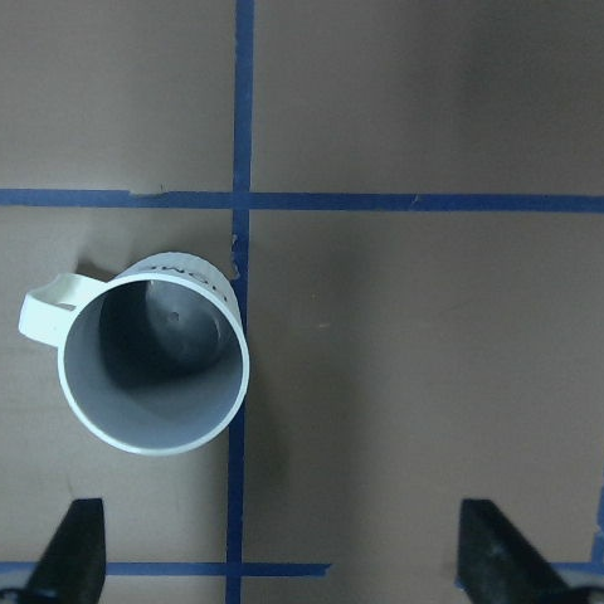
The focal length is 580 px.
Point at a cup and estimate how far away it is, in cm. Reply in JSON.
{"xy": [149, 340], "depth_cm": 34.9}
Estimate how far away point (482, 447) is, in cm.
36.7
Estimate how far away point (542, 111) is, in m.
0.324
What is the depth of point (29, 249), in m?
0.337
